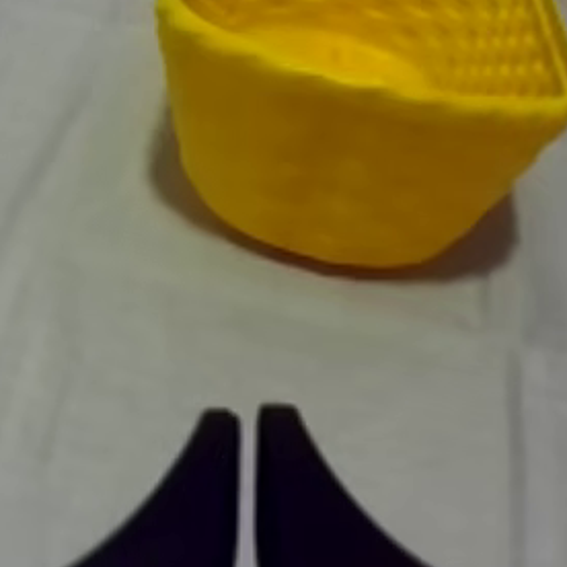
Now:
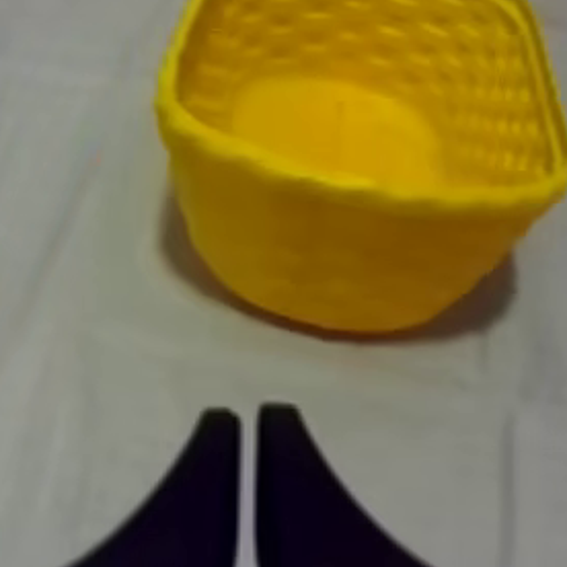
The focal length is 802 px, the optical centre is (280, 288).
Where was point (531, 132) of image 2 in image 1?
[536, 71]
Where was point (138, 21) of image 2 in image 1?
out of view
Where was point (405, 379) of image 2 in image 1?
[406, 318]
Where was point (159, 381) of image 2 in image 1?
[142, 308]
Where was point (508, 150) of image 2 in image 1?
[512, 93]
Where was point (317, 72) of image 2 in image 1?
[313, 25]
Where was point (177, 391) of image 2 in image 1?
[161, 320]
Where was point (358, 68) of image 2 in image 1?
[355, 22]
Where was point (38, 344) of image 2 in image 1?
[13, 266]
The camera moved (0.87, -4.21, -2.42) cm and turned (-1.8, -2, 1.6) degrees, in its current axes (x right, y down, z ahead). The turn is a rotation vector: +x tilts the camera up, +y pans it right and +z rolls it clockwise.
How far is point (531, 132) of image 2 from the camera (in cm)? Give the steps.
Same point in image 1: (536, 71)
Lens distortion: too large to triangulate
Depth by eye ≈ 37.7 cm
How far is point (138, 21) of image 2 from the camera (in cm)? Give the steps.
Same point in image 1: out of view, so can't triangulate
Depth by eye ≈ 52.2 cm
